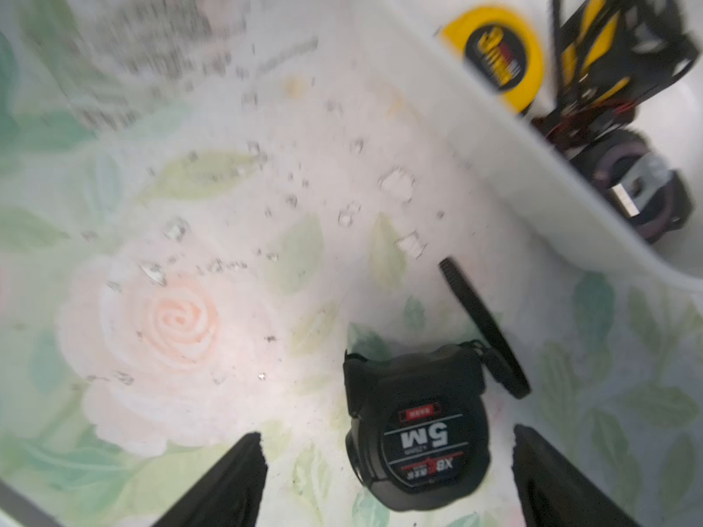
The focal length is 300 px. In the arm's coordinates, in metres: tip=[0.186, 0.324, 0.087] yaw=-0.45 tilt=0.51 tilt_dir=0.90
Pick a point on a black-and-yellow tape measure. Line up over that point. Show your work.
Black-and-yellow tape measure: at (612, 46)
Going straight down, the gripper lands at: (371, 395)
Error right in the image: about 0.129 m
Error up in the image: about 0.168 m
Image right, in the arm's axes = (cos(yaw), sin(yaw)) = (cos(-0.45), sin(-0.45)) = (0.900, -0.435)
Image up, in the arm's axes = (-sin(yaw), cos(yaw)) = (0.435, 0.900)
Move = error right * image right + error up * image up = 0.129 * (0.900, -0.435) + 0.168 * (0.435, 0.900) = (0.189, 0.095) m
New position = tip + move = (0.186, 0.324) + (0.189, 0.095) = (0.375, 0.419) m
Length of the move = sqrt(0.189^2 + 0.095^2) = 0.212 m
Lined up before the move (within 0.02 m)? 0.212 >= 0.02, so no
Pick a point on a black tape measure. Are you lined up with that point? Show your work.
Black tape measure: at (418, 438)
Going straight down, the gripper lands at: (371, 395)
Error right in the image: about 0.021 m
Error up in the image: about -0.019 m
Image right, in the arm's axes = (cos(yaw), sin(yaw)) = (cos(-0.45), sin(-0.45)) = (0.900, -0.435)
Image up, in the arm's axes = (-sin(yaw), cos(yaw)) = (0.435, 0.900)
Move = error right * image right + error up * image up = 0.021 * (0.900, -0.435) + (-0.019) * (0.435, 0.900) = (0.011, -0.026) m
New position = tip + move = (0.186, 0.324) + (0.011, -0.026) = (0.197, 0.298) m
Length of the move = sqrt(0.011^2 + (-0.026)^2) = 0.028 m
Lined up (within 0.02 m)? 0.028 >= 0.02, so no
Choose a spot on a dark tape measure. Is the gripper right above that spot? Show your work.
Dark tape measure: at (630, 191)
Going straight down, the gripper lands at: (371, 395)
Error right in the image: about 0.136 m
Error up in the image: about 0.093 m
Image right, in the arm's axes = (cos(yaw), sin(yaw)) = (cos(-0.45), sin(-0.45)) = (0.900, -0.435)
Image up, in the arm's axes = (-sin(yaw), cos(yaw)) = (0.435, 0.900)
Move = error right * image right + error up * image up = 0.136 * (0.900, -0.435) + 0.093 * (0.435, 0.900) = (0.163, 0.025) m
New position = tip + move = (0.186, 0.324) + (0.163, 0.025) = (0.349, 0.349) m
Length of the move = sqrt(0.163^2 + 0.025^2) = 0.165 m
Lined up (within 0.02 m)? 0.165 >= 0.02, so no
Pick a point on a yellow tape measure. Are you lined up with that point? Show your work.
Yellow tape measure: at (494, 59)
Going straight down, the gripper lands at: (371, 395)
Error right in the image: about 0.065 m
Error up in the image: about 0.159 m
Image right, in the arm's axes = (cos(yaw), sin(yaw)) = (cos(-0.45), sin(-0.45)) = (0.900, -0.435)
Image up, in the arm's axes = (-sin(yaw), cos(yaw)) = (0.435, 0.900)
Move = error right * image right + error up * image up = 0.065 * (0.900, -0.435) + 0.159 * (0.435, 0.900) = (0.128, 0.115) m
New position = tip + move = (0.186, 0.324) + (0.128, 0.115) = (0.314, 0.439) m
Length of the move = sqrt(0.128^2 + 0.115^2) = 0.172 m
Lined up (within 0.02 m)? 0.172 >= 0.02, so no
